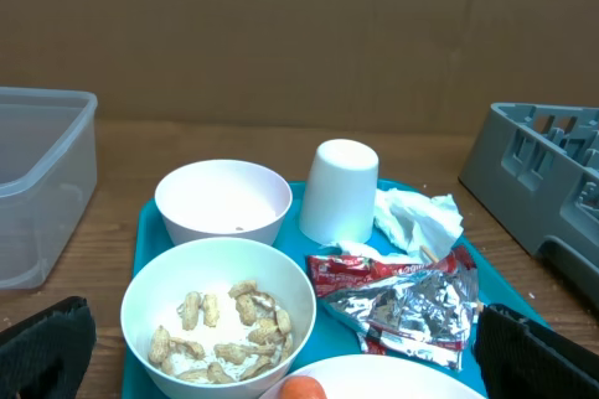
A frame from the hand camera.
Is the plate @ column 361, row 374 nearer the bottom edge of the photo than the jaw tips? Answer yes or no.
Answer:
yes
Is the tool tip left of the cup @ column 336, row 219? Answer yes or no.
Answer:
yes
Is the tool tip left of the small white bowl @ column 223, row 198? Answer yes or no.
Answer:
no
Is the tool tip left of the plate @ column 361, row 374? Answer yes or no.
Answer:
yes
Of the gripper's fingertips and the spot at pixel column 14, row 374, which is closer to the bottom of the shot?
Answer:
the spot at pixel column 14, row 374
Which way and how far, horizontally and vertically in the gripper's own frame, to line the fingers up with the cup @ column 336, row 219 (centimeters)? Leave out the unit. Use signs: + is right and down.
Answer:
[4.5, 12.2]
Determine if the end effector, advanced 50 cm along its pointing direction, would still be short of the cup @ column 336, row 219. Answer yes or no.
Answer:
no
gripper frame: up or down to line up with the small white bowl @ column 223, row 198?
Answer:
down
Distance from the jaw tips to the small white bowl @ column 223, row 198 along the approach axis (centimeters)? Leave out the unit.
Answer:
28.0
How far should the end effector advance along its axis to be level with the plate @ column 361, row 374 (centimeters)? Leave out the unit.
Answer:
9.6
